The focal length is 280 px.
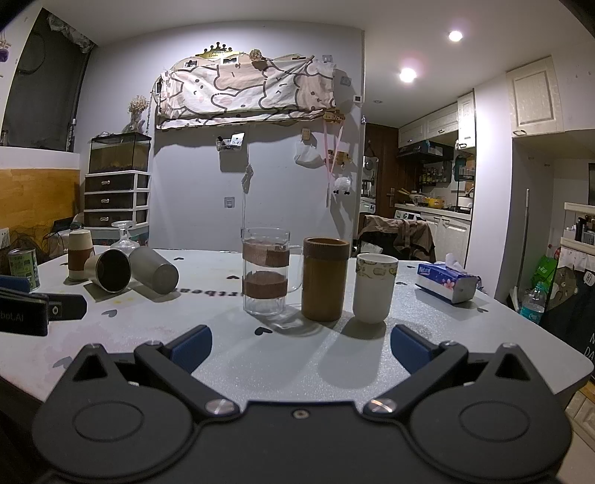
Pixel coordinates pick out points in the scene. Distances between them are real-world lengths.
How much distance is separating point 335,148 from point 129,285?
1151 millimetres

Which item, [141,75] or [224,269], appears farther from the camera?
[141,75]

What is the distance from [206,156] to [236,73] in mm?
478

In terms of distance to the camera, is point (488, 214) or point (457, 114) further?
point (457, 114)

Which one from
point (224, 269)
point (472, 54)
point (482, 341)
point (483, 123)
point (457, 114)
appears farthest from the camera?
point (457, 114)

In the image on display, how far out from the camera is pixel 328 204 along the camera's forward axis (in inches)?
54.64

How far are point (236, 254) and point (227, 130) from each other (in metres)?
0.813

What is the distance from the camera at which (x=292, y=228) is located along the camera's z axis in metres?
1.407

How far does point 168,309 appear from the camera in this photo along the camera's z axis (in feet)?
1.313

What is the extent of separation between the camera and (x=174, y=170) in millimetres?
1288

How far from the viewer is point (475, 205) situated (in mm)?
1772

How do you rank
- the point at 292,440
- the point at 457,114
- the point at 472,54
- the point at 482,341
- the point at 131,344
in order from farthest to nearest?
the point at 457,114 > the point at 472,54 > the point at 482,341 > the point at 131,344 > the point at 292,440

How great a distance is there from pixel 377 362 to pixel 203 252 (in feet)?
2.072

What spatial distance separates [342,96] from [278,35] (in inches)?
20.78

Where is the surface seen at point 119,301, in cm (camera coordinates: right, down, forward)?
(-32.2, 7.4, 40.2)

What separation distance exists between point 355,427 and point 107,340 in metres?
0.360

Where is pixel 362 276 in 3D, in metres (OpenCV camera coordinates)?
(0.084, 0.025, 0.393)

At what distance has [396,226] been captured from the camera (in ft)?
4.577

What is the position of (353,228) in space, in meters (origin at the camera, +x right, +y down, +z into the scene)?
(0.255, -0.158, 1.424)

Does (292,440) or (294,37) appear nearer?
(292,440)

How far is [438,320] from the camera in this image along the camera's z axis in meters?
0.419

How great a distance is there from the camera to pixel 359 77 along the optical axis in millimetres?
1238

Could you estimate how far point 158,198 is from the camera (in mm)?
1314
